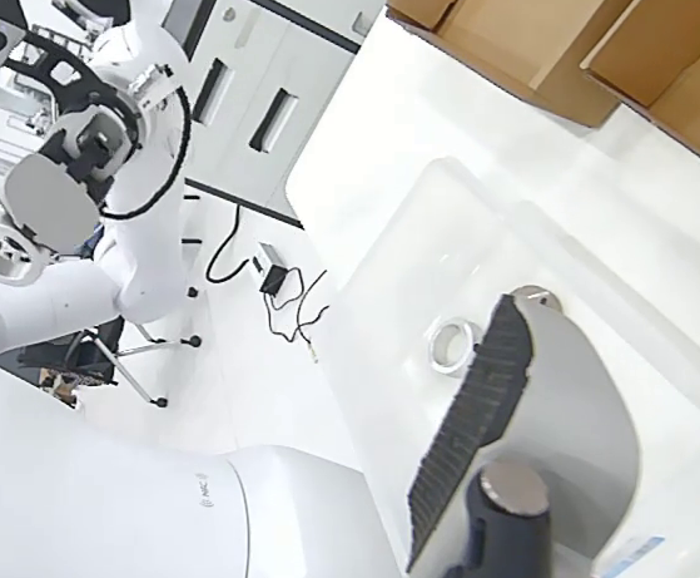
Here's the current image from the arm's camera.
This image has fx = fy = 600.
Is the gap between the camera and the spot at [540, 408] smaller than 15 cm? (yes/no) Yes
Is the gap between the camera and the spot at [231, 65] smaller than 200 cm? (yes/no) Yes
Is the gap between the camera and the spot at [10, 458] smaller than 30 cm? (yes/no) No
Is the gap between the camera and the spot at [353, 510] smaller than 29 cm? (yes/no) No
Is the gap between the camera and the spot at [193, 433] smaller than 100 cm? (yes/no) No
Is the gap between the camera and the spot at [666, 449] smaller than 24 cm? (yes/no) No
